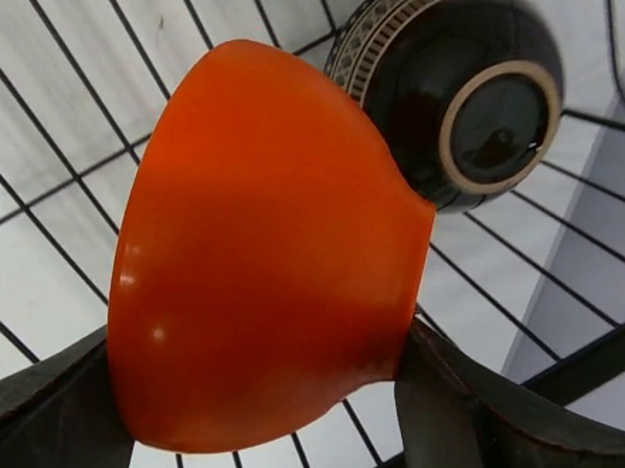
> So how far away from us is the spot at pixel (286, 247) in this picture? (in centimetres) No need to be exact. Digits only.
11
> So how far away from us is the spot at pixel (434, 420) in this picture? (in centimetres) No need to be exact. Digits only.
10
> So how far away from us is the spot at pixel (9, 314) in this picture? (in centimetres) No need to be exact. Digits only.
28
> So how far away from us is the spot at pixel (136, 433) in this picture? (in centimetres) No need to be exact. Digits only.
11
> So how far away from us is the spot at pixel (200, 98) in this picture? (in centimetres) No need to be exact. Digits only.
11
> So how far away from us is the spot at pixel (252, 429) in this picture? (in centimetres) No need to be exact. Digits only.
11
